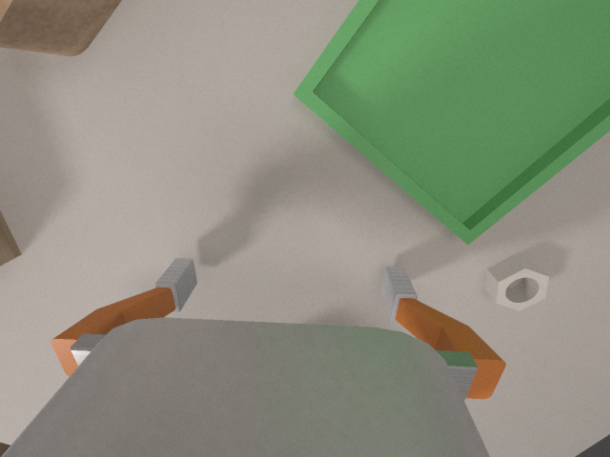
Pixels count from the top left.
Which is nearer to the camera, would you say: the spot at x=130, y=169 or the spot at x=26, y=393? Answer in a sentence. The spot at x=130, y=169 is nearer.
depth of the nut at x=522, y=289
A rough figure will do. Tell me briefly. 13 cm.
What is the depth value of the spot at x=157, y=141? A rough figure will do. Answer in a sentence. I'd estimate 12 cm.
